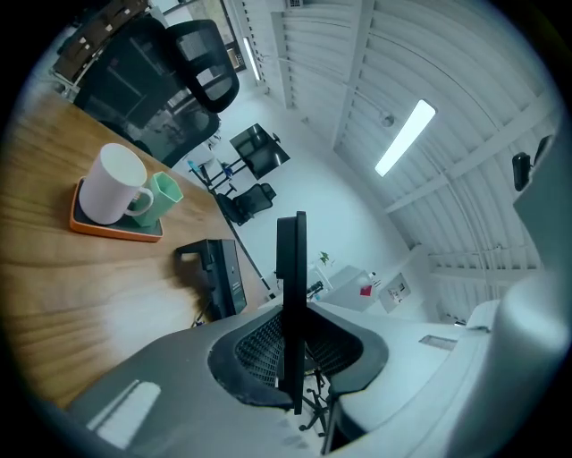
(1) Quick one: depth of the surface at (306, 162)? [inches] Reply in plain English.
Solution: From the viewpoint of this photo, the surface at (306, 162) is 93.3 in away.
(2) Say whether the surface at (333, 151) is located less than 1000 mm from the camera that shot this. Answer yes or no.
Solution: no
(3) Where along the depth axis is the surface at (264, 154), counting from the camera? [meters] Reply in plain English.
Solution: Measured from the camera, the surface at (264, 154) is 2.095 m away.
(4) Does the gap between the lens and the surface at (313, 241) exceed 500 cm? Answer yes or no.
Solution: no
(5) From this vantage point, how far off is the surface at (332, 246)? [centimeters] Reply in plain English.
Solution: The range from the camera to the surface at (332, 246) is 208.1 cm.
